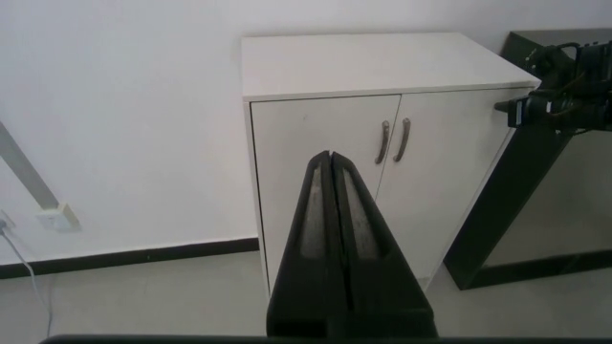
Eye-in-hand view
cabinet pixel = 316,134
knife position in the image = Not in this picture
the handles located at 384,141 camera depth = 24.7 inches
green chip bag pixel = Not in this picture
